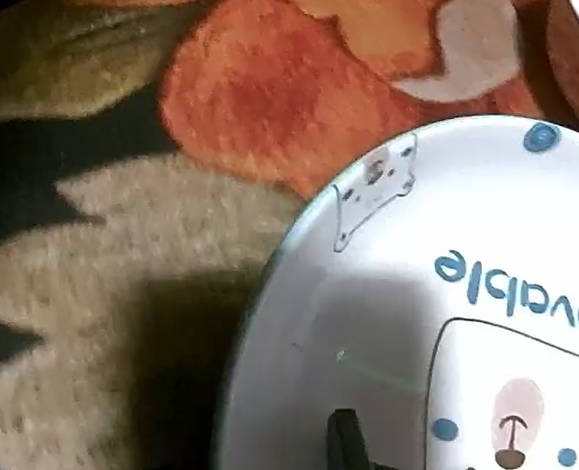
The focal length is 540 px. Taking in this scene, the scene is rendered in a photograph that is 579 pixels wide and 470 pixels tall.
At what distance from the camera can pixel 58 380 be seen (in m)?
0.13

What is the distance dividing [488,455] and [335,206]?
0.08 metres

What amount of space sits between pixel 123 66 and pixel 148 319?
8.3cm

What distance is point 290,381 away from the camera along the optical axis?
0.12 meters

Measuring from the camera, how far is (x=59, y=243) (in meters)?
0.14

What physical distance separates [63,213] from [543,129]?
0.14 metres

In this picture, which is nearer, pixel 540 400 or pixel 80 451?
pixel 80 451

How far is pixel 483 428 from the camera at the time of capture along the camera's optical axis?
136mm

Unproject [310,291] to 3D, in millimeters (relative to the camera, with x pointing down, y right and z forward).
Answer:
(13, 5, 125)

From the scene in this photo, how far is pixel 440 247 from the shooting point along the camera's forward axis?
5.71 inches

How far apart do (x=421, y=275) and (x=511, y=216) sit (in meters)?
0.04

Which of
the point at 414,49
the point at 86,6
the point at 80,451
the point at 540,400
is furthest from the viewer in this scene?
the point at 414,49

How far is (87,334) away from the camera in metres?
0.13

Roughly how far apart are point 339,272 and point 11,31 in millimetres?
138

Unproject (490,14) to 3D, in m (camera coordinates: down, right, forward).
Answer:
(-0.099, 0.088, 0.212)

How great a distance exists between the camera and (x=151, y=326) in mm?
138

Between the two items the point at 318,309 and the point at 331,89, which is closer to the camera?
the point at 318,309

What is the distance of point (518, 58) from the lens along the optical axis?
206mm

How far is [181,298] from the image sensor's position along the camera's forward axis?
0.468 feet

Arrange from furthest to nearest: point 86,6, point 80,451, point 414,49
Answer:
point 414,49 → point 86,6 → point 80,451

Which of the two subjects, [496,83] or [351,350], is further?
[496,83]

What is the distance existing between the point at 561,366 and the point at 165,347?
11.8 cm

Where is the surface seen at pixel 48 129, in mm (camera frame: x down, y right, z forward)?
(-34, -73, 151)
